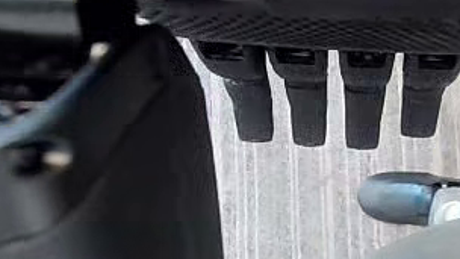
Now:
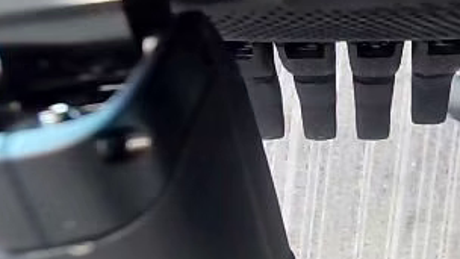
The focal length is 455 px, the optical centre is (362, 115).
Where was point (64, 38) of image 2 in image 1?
moved
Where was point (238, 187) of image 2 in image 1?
on the gripper
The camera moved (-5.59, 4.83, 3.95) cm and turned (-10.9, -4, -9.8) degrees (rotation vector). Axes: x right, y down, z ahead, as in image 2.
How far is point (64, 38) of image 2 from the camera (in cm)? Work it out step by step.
In image 1: it moved, so can't triangulate
Estimated depth ~ 4.9 cm
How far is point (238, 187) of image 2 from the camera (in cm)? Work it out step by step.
In image 1: it moves with the camera, so can't triangulate
Estimated depth ~ 6.2 cm
